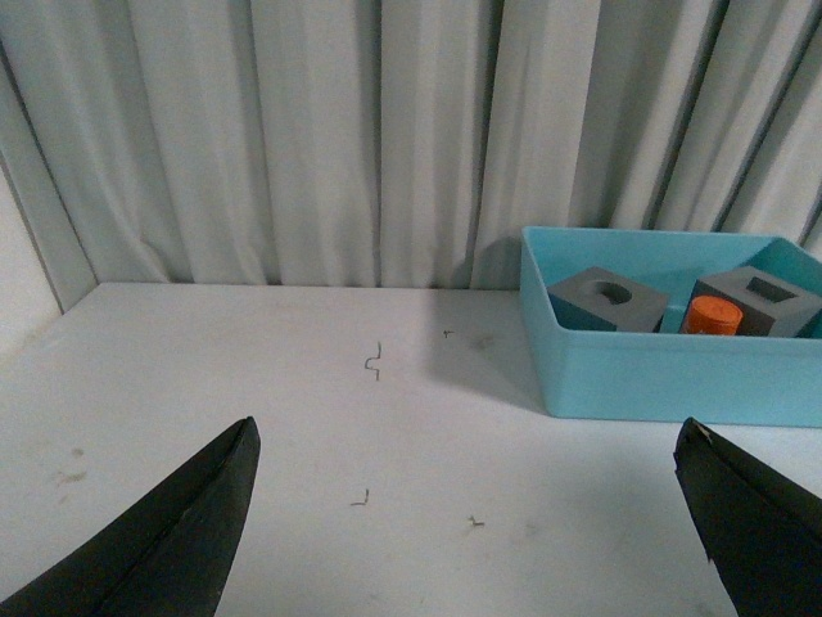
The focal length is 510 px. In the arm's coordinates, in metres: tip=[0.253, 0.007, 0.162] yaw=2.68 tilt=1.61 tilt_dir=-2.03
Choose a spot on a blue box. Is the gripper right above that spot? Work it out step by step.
Blue box: pixel (665, 375)
Where the gripper would land: below the picture
Offset right in the picture ≈ 0.218 m
Offset up in the picture ≈ 0.286 m
Picture right, in the arm's axes = (cos(yaw), sin(yaw)) = (cos(2.68), sin(2.68)) = (-0.895, 0.445)
Picture up, in the arm's axes = (-sin(yaw), cos(yaw)) = (-0.445, -0.895)
Move = offset right × picture right + offset up × picture up = 0.218 × (-0.895, 0.445) + 0.286 × (-0.445, -0.895) = (-0.322, -0.159) m
New position = tip + move = (0.253, 0.007) + (-0.322, -0.159) = (-0.069, -0.152) m
Length of the move = √((-0.322)² + (-0.159)²) = 0.359 m
Lined up (within 0.02 m)? 0.359 ≥ 0.02, so no
